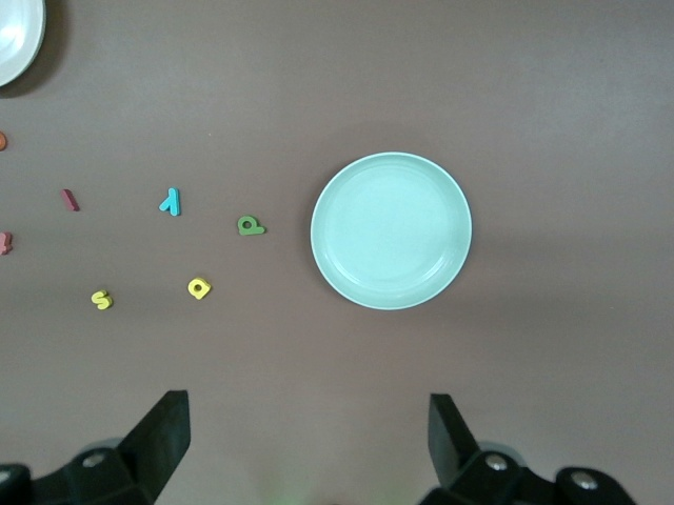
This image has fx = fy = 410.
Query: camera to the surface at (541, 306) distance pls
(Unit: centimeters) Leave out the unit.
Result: 55.1
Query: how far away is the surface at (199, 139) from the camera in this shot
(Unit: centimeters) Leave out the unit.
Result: 49.9
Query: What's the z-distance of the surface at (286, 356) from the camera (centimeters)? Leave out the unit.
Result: 57.4
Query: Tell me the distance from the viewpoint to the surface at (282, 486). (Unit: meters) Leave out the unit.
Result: 0.631
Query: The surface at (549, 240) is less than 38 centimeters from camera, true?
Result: no
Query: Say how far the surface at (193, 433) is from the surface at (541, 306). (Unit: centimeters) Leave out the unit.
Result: 53.6
